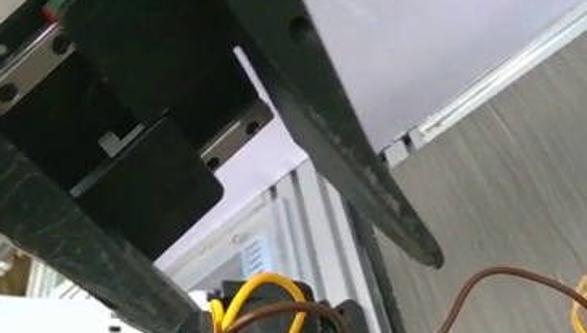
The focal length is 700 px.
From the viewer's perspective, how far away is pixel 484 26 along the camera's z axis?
0.696 m

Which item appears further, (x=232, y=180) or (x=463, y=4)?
(x=232, y=180)

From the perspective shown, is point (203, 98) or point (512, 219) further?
point (512, 219)

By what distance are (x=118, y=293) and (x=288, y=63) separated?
8.0 centimetres

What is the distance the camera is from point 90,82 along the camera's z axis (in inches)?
8.06

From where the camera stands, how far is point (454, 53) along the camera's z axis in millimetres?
709

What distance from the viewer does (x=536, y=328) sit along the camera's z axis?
46.8 centimetres

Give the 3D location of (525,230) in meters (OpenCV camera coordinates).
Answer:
(0.168, 0.048, 0.523)

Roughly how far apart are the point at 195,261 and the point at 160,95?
607mm

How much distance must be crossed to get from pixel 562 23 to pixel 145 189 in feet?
1.749

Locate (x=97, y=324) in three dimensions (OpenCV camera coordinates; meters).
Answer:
(-0.125, 0.100, 0.427)

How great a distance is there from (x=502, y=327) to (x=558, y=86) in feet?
0.693

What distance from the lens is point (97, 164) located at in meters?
0.218

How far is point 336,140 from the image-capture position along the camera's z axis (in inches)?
7.98

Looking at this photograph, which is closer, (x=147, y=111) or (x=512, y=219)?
(x=147, y=111)

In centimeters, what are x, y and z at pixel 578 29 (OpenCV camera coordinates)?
(23.5, -11.2, 61.7)

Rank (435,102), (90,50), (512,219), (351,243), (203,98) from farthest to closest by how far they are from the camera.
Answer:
(435,102) > (351,243) > (512,219) > (203,98) > (90,50)

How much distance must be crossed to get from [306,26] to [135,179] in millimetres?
72

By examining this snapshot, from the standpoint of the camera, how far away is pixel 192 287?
0.771 m

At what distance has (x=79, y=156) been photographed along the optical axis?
213 mm

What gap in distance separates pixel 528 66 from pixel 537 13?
0.094 metres

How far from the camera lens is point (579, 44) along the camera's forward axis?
597 millimetres

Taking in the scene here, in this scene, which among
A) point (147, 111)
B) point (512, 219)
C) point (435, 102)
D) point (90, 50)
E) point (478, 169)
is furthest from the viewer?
point (435, 102)
